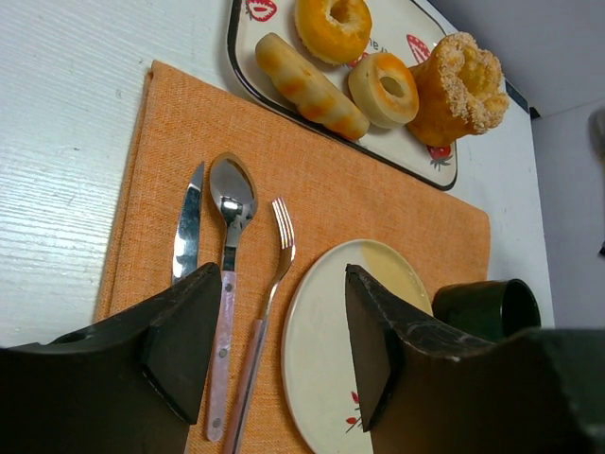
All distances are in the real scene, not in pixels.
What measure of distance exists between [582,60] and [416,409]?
86.4 centimetres

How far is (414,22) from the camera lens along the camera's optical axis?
52.9cm

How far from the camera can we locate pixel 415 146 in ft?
1.570

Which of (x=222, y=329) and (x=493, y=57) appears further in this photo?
(x=493, y=57)

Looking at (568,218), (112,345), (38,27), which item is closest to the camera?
(112,345)

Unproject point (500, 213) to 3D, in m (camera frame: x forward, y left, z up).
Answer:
(0.616, -0.343, 0.029)

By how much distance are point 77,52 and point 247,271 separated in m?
0.191

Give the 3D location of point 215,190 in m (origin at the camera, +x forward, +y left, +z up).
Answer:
(0.274, 0.059, 0.029)

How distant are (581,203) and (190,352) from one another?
88.2 centimetres

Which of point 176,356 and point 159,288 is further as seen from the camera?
point 159,288

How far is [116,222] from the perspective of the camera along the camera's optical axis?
0.239 metres

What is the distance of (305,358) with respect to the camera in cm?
30.6

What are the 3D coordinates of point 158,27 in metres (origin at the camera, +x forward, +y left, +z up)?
(0.284, 0.106, 0.156)

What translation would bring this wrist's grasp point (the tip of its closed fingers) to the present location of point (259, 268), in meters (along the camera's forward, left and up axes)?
(0.149, 0.023, -0.013)

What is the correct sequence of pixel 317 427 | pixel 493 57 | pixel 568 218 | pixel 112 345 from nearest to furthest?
pixel 112 345 → pixel 317 427 → pixel 493 57 → pixel 568 218

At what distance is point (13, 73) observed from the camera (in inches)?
8.71

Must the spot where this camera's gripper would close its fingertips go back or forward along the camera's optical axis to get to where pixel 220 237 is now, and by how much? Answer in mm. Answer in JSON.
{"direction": "forward", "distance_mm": 131}

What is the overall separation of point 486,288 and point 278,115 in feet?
0.925

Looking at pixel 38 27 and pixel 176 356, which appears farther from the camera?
pixel 38 27

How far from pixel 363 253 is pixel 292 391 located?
0.146 metres

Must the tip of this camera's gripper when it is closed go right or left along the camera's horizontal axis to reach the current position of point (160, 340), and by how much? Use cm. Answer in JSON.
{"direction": "left", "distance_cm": 2.5}

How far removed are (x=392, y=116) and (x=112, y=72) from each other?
0.272 metres

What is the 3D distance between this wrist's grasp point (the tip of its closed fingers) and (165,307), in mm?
61

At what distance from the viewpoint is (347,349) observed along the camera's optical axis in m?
0.335

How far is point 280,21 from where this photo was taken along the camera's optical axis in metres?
0.361

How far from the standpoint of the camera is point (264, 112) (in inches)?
12.51

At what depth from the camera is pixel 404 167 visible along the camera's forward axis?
431 mm
